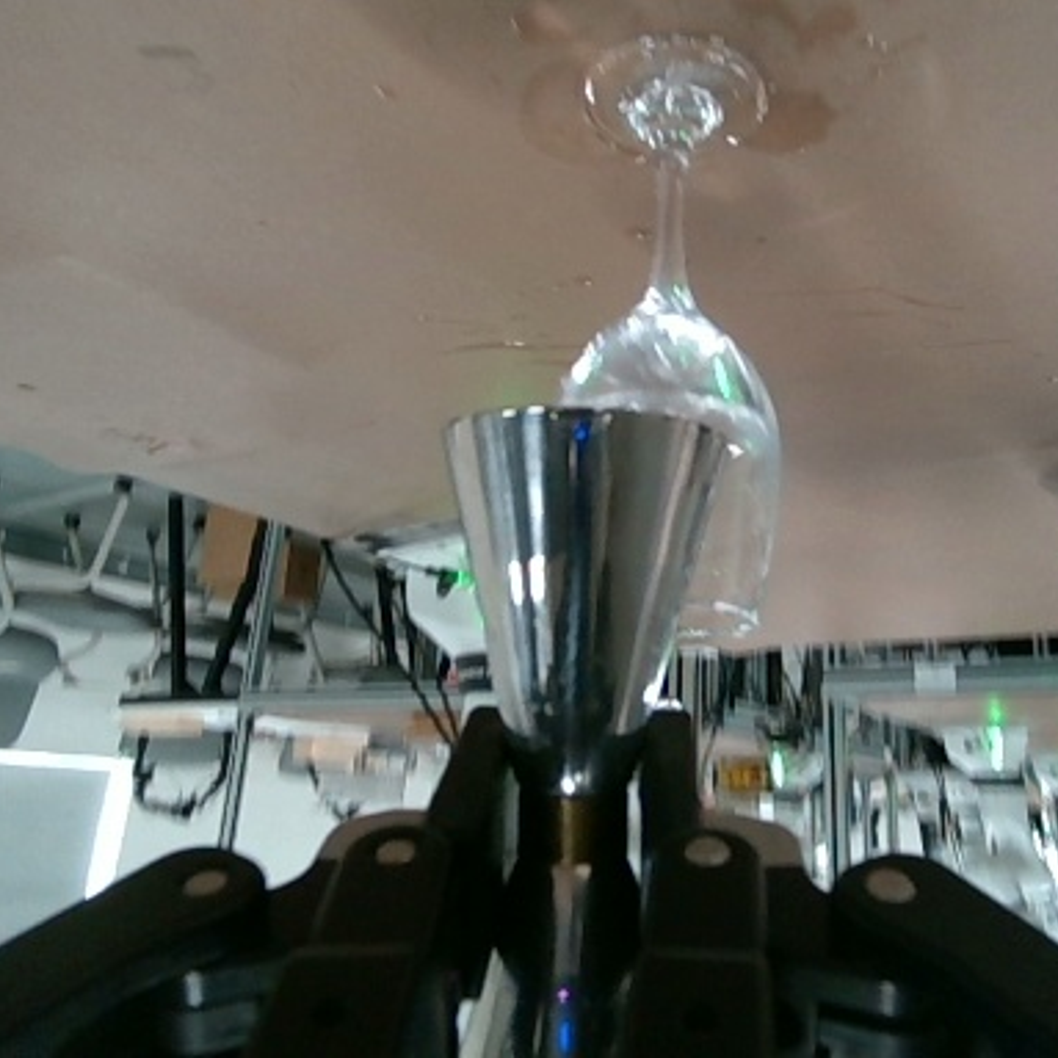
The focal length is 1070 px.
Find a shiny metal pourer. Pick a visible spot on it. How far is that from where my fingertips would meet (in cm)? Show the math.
Where the fingertips would meet: at (576, 811), depth ≈ 16.4 cm
Shiny metal pourer: at (584, 504), depth ≈ 14.3 cm
Forward = object depth − fingertip depth = 14.3 − 16.4 = -2.1 cm
Right of the fingertips ≈ 0.2 cm
Down from the fingertips ≈ -4.9 cm
Distance = √(forward² + right² + down²) = √((-2.1)² + 0.2² + (-4.9)²) = 5.3 cm
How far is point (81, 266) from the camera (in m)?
0.543
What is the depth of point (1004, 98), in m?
0.398
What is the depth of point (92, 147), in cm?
44.3
